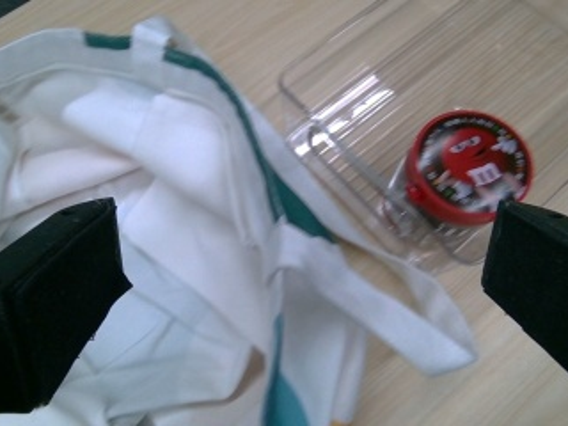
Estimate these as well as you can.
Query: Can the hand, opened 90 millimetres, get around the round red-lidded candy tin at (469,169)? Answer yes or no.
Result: yes
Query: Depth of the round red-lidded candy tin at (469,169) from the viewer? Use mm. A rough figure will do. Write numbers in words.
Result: two hundred four millimetres
